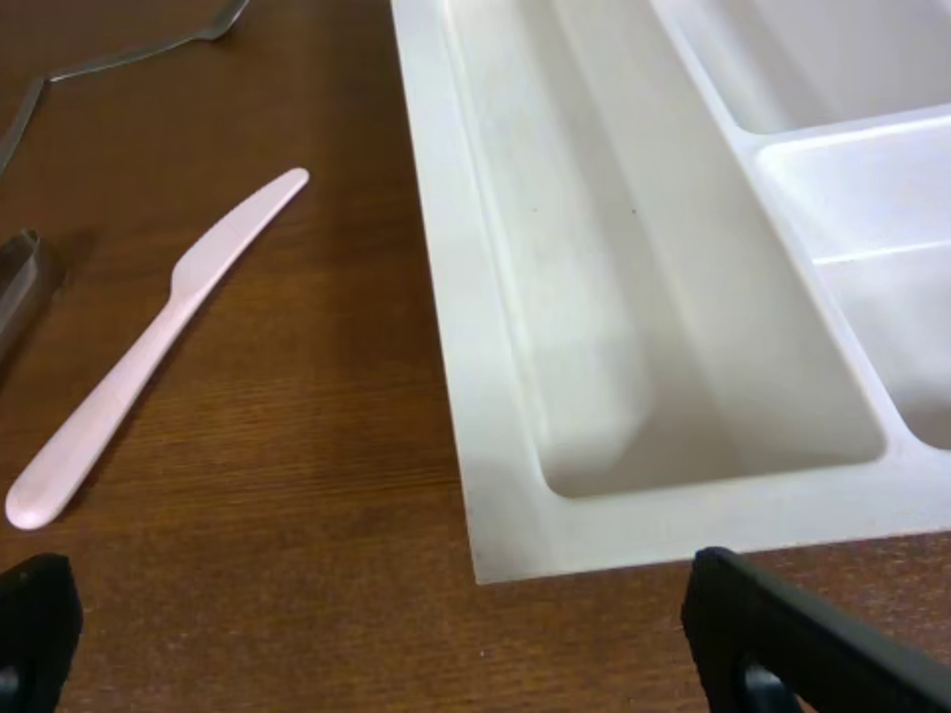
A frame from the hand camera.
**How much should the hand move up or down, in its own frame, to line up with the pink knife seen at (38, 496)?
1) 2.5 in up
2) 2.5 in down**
2) 2.5 in down

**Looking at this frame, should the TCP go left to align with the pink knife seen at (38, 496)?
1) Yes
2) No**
1) Yes

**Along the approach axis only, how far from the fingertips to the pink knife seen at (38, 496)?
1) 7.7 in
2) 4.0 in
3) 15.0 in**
2) 4.0 in

